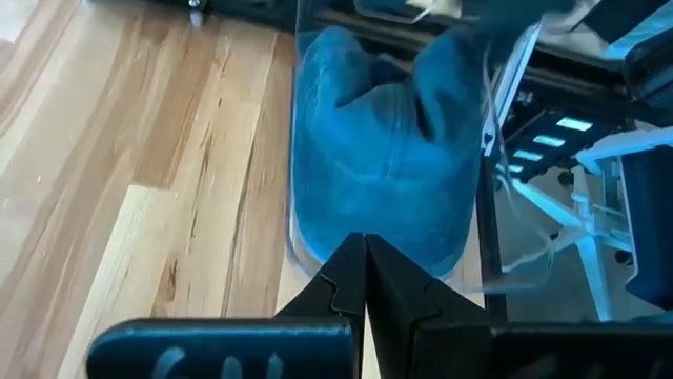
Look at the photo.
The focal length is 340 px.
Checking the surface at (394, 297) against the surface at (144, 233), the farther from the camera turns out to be the surface at (144, 233).
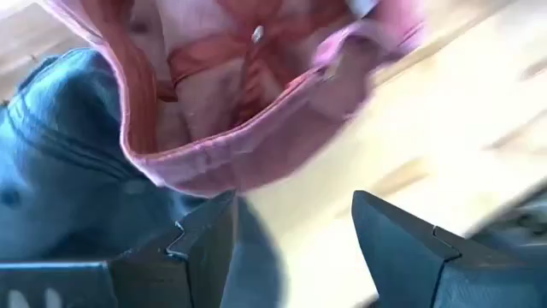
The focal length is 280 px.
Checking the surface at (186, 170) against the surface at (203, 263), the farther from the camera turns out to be the surface at (186, 170).
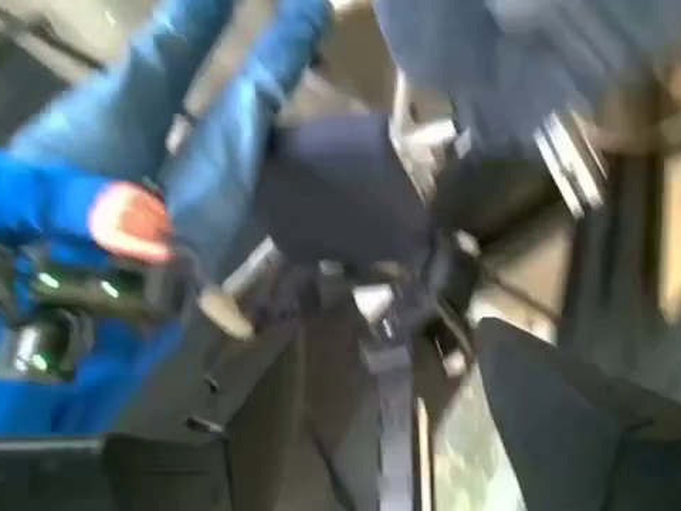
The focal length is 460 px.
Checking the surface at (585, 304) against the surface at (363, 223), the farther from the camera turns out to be the surface at (363, 223).
